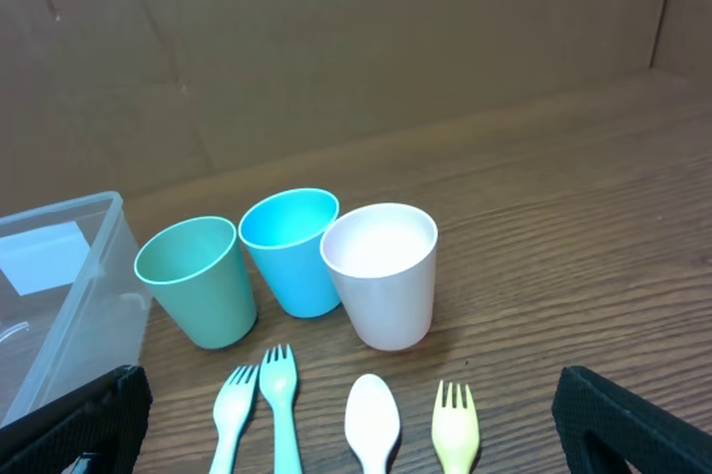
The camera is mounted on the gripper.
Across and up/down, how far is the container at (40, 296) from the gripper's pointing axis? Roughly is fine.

The gripper should go 29 cm left and 15 cm down.

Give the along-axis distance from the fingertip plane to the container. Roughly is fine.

Roughly 27 cm.

